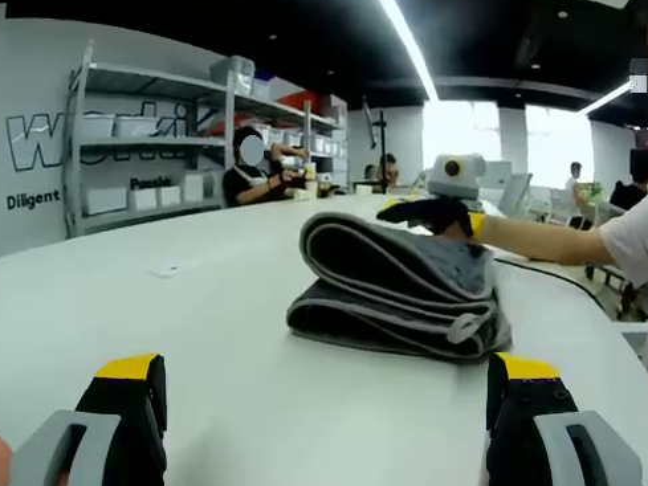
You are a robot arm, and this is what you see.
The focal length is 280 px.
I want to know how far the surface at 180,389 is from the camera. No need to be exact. Approximately 16 centimeters.
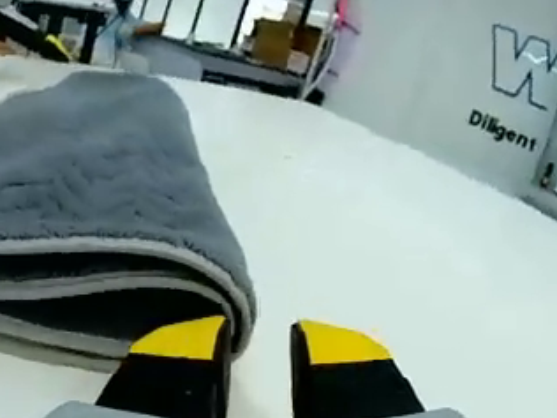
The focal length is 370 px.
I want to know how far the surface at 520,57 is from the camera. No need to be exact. Approximately 196 centimeters.
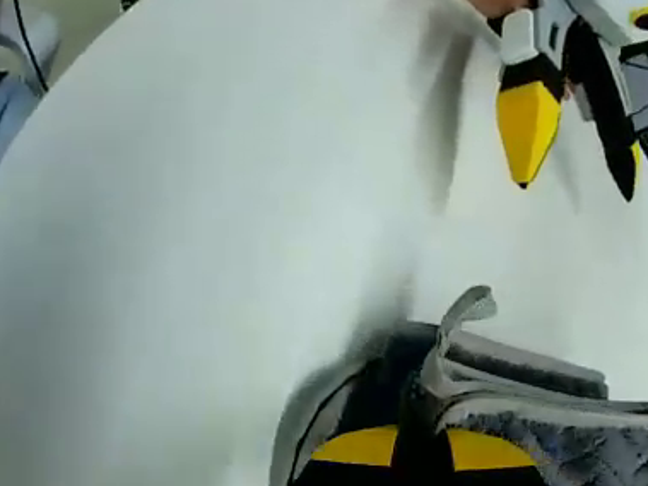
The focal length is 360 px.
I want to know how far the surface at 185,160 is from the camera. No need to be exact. Approximately 13 centimeters.
